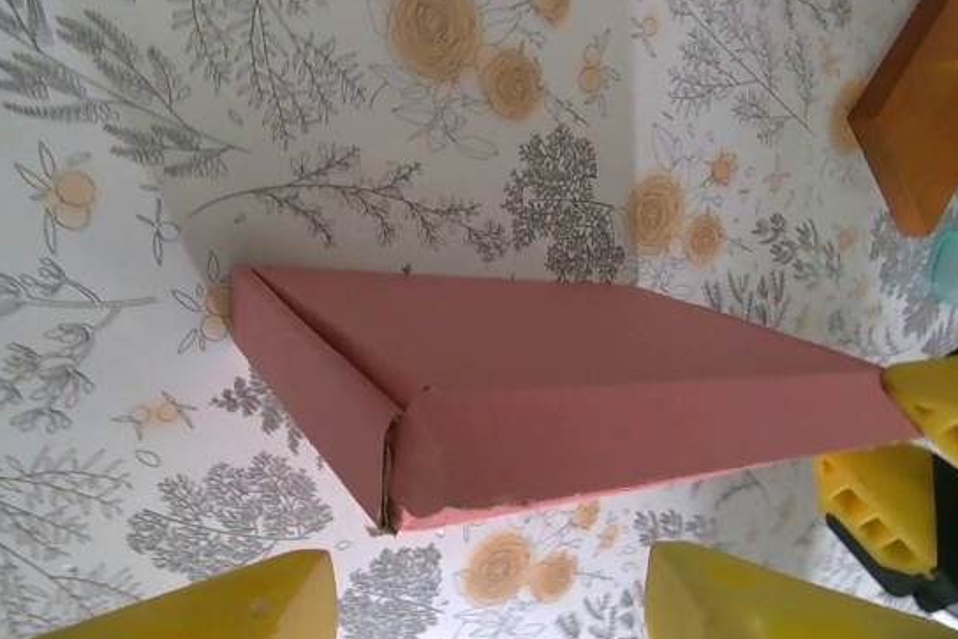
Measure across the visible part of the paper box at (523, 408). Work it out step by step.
Real span ≈ 21.0 cm
Opposite edges: (277, 395), (915, 429)
Span in the image = √((915 − 277)² + (429 − 395)²) = 639 px
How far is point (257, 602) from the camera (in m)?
0.075
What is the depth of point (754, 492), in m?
0.457
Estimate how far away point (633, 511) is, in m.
0.393
